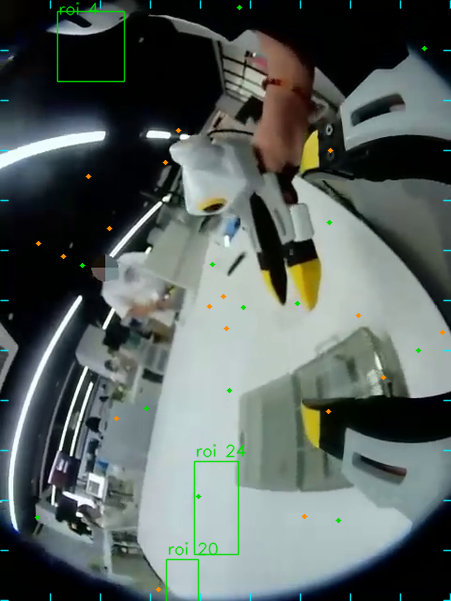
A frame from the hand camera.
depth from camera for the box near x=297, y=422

0.6 feet

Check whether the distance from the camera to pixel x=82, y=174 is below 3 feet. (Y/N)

N

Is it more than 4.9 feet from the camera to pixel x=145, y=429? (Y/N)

N

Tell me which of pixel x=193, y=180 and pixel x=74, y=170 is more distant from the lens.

pixel x=74, y=170

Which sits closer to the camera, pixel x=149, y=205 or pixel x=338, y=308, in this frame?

pixel x=338, y=308

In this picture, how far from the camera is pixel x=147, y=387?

8.3 feet

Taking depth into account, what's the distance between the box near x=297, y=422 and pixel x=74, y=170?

11.5 feet

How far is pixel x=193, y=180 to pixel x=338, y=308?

0.8 feet

